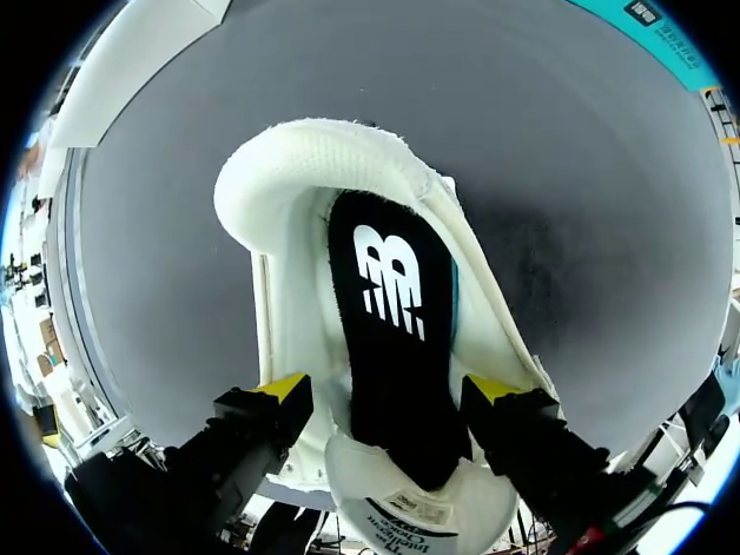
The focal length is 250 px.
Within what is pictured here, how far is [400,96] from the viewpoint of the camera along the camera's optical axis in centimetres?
13.2

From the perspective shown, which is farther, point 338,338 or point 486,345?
point 338,338

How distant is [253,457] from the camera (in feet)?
0.184

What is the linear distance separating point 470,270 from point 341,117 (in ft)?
0.438

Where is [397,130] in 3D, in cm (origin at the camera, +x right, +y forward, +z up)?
(1.6, 13.8, 9.4)

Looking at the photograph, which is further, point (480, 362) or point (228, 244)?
point (228, 244)

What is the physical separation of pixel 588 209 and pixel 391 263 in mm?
160

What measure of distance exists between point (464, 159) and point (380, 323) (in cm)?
11.3

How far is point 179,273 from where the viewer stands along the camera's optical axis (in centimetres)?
18.6

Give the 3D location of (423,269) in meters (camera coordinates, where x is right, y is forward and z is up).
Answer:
(0.022, 0.102, 0.004)

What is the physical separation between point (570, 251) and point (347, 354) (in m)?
0.169

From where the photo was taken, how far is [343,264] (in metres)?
0.114

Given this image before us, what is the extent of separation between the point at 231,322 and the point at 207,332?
3.9 cm

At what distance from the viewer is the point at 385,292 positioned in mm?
111

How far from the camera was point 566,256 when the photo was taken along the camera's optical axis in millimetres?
136

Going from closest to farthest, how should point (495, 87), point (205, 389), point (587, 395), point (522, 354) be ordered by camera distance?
point (522, 354) → point (495, 87) → point (587, 395) → point (205, 389)

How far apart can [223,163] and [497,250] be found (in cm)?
21.5

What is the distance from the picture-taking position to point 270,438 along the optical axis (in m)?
0.066

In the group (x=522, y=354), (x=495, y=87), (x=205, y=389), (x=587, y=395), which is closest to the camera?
(x=522, y=354)

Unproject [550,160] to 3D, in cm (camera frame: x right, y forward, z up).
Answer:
(12.4, 12.4, 8.4)

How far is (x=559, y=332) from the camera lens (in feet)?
0.485

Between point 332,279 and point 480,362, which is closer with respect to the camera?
point 480,362

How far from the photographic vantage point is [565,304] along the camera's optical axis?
0.143 m
